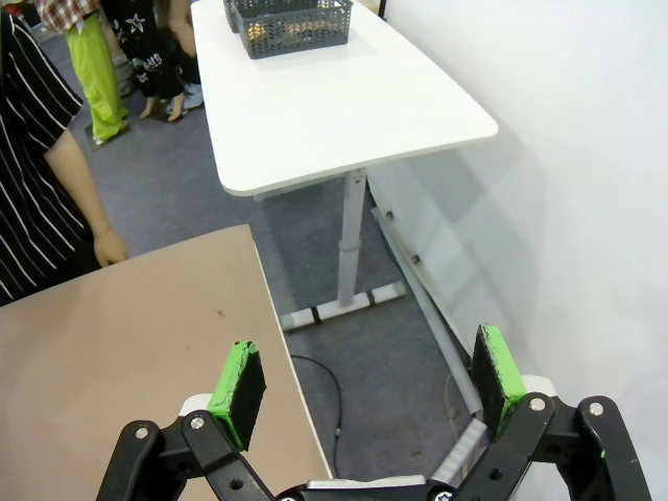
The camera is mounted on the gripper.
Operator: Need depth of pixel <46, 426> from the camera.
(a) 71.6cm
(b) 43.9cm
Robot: b
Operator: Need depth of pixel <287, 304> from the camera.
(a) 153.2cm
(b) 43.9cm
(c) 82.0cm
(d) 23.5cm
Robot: a
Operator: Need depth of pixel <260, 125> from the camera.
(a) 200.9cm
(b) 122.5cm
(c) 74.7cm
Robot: c
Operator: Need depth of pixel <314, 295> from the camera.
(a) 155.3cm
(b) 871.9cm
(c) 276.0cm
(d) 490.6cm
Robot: a
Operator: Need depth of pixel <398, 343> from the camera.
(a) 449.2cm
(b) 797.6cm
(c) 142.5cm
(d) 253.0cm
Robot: c
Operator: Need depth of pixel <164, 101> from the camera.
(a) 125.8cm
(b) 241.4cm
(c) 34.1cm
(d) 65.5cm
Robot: b
